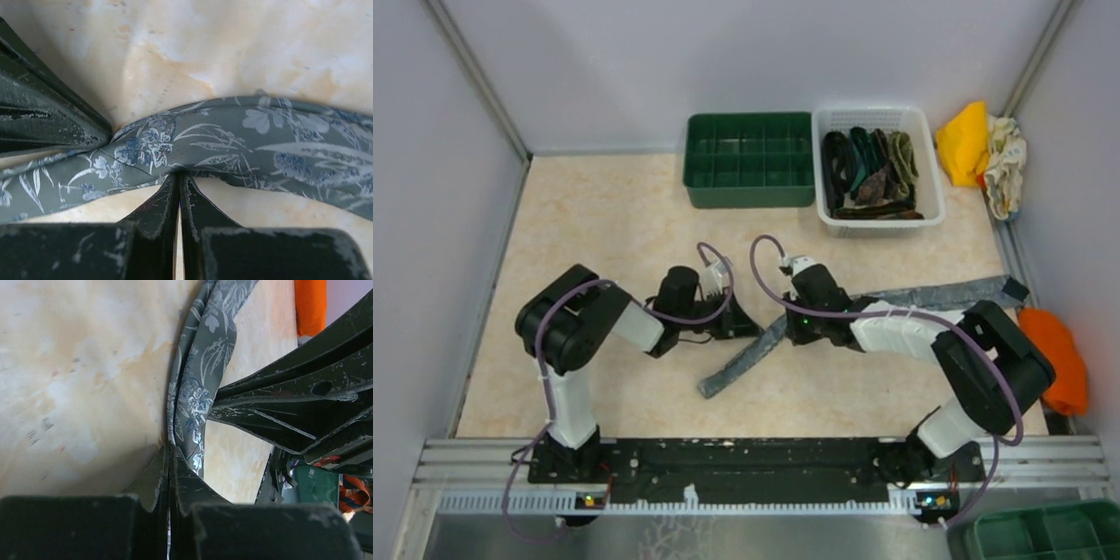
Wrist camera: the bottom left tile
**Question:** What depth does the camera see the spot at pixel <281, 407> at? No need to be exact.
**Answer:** 17 centimeters

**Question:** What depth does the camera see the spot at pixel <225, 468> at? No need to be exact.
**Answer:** 24 centimeters

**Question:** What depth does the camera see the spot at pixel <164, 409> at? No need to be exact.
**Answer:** 15 centimeters

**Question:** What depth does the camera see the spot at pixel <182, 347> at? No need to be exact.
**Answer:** 16 centimeters

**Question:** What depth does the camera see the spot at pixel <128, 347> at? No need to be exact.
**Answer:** 12 centimeters

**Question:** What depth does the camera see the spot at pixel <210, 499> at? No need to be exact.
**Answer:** 8 centimeters

